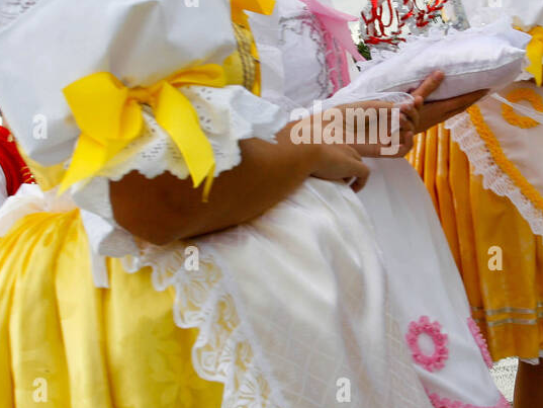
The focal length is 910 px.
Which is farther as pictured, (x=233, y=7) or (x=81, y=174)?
(x=233, y=7)

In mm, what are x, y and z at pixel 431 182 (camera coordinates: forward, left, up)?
(2428, -431, 57)

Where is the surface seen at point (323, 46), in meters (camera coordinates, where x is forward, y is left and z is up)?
(1.92, -0.11, 0.34)

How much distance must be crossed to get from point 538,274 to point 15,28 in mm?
1525

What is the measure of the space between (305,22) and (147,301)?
86cm

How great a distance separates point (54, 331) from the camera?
1321mm

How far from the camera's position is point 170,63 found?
48.8 inches

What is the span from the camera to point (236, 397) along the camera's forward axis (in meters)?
1.25

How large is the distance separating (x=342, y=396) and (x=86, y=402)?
0.35 metres

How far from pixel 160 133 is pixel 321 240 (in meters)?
0.28

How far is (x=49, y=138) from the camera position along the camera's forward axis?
1.23 metres

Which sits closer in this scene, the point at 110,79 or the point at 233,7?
the point at 110,79

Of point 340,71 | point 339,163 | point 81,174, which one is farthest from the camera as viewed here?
point 340,71

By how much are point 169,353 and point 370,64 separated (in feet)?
2.56

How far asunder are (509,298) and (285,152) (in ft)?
3.67

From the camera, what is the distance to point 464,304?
1.69 meters

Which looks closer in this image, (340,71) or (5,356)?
(5,356)

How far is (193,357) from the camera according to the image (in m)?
1.25

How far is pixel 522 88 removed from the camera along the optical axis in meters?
2.34

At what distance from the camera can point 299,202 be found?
1372 millimetres

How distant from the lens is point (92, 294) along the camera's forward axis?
130cm

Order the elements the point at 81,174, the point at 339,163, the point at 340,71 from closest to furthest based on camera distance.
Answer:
the point at 81,174
the point at 339,163
the point at 340,71

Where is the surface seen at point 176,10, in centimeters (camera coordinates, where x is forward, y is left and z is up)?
(122, 13, 26)
